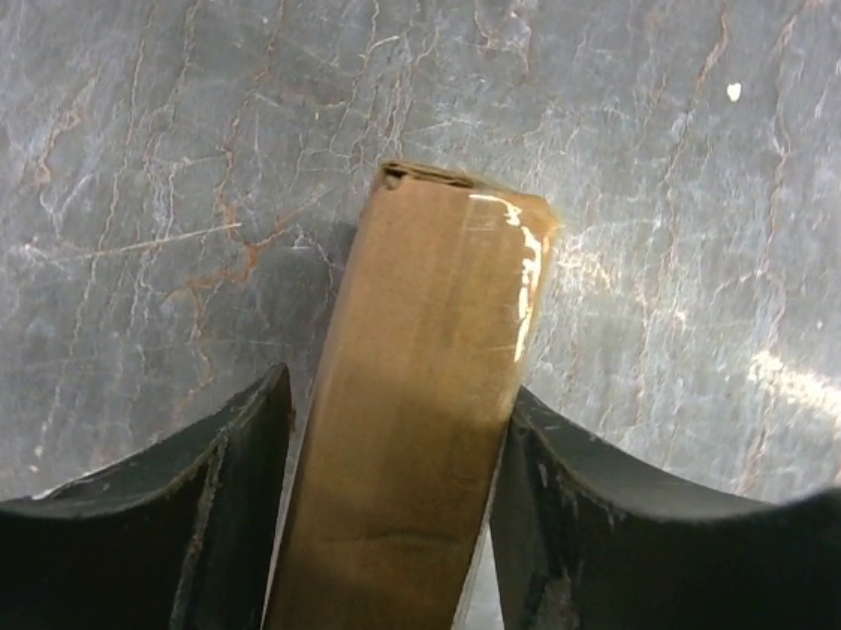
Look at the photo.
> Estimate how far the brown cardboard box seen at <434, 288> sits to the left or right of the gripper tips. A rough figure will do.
10 mm right.
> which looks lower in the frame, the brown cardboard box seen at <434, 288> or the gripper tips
The gripper tips.
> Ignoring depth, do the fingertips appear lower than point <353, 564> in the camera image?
No.
